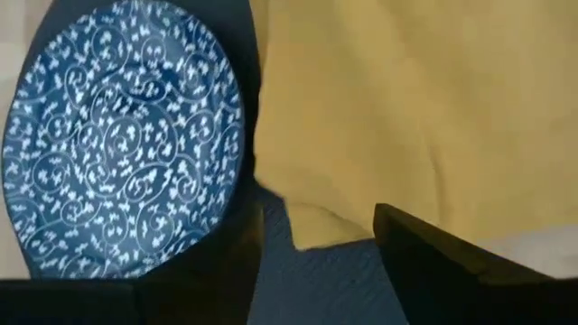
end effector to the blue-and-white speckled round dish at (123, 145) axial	4.5 inches
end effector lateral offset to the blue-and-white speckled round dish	left 5.4 inches
